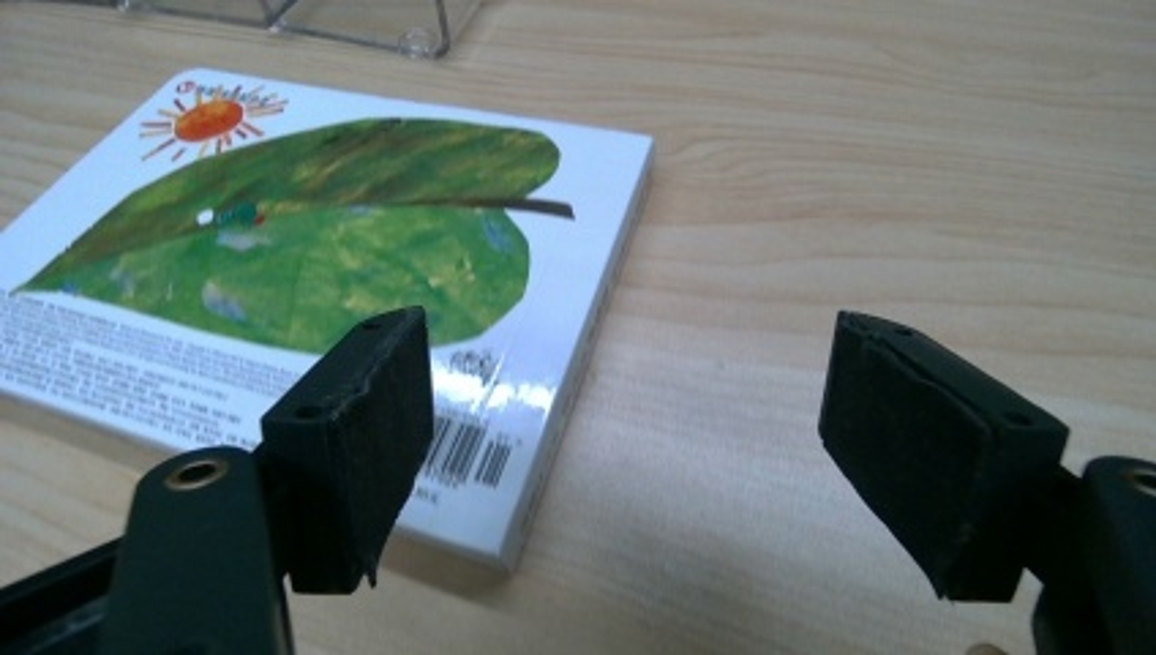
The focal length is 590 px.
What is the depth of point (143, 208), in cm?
18.0
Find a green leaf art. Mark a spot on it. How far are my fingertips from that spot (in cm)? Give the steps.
Where the fingertips would meet: at (624, 361), depth ≈ 11.2 cm
Green leaf art: at (339, 225), depth ≈ 17.1 cm
Ahead = object depth - fingertip depth = 17.1 - 11.2 = 5.9 cm
Right of the fingertips ≈ -7.7 cm
Down from the fingertips ≈ -3.6 cm
Total distance = √(ahead² + right² + down²) = √(5.9² + (-7.7)² + (-3.6)²) = 10.3 cm
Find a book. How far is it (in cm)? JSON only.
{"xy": [282, 208], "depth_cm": 17.6}
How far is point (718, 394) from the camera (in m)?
0.15
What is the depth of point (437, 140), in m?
0.19
